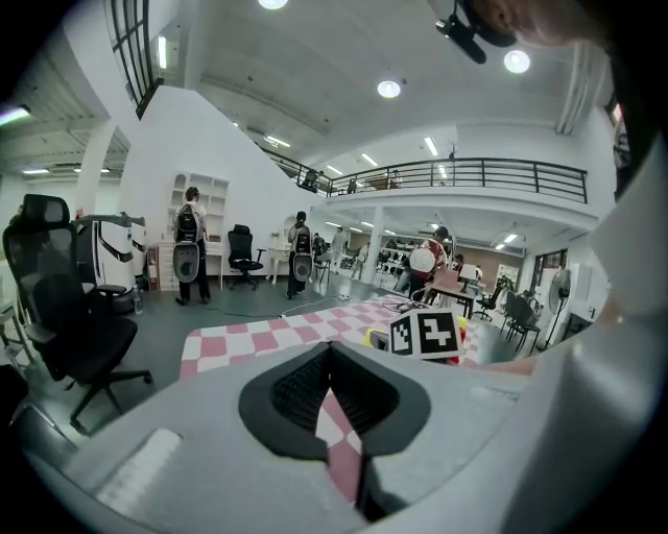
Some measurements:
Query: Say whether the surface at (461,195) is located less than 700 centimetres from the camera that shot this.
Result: yes
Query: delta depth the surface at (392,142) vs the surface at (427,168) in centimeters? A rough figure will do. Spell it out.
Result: one hundred fifty-three centimetres
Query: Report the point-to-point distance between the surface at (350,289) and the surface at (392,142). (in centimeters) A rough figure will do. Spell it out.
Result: five hundred seventy-six centimetres
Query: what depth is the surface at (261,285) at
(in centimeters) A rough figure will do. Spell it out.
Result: three hundred centimetres
